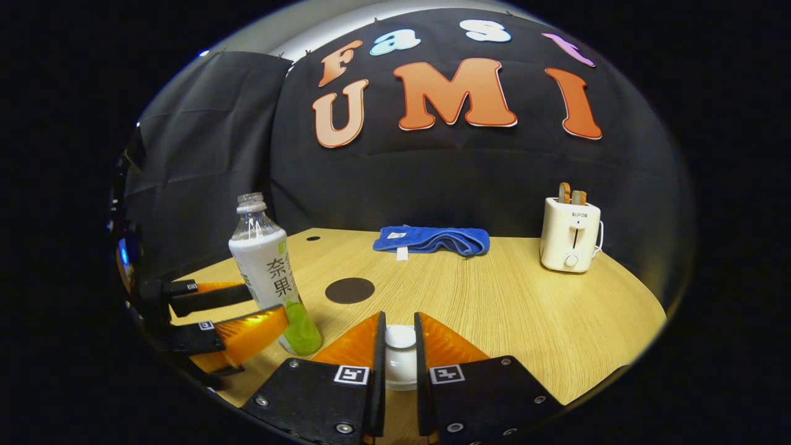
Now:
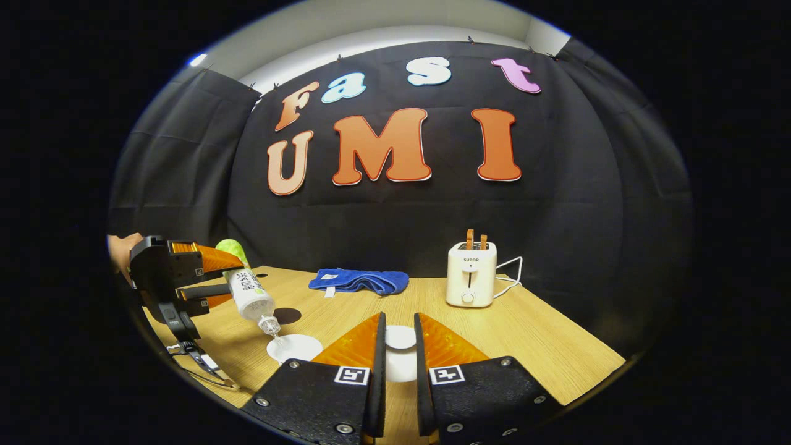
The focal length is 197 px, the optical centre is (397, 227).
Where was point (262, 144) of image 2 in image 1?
[305, 101]
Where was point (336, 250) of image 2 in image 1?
[405, 205]
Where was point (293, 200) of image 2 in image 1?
[349, 151]
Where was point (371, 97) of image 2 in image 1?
[430, 48]
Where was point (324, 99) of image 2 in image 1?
[372, 52]
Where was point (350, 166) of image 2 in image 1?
[419, 110]
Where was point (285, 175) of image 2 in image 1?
[338, 126]
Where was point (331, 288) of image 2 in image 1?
[403, 249]
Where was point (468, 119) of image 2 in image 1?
[543, 75]
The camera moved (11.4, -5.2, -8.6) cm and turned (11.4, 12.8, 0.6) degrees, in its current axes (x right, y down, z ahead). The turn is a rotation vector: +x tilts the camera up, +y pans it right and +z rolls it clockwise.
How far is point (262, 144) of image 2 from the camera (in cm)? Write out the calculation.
Match in image 1: (305, 101)
Lens distortion: too large to triangulate
Estimated depth ≈ 79.6 cm
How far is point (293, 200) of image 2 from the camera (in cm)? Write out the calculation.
Match in image 1: (349, 151)
Lens distortion: too large to triangulate
Estimated depth ≈ 75.3 cm
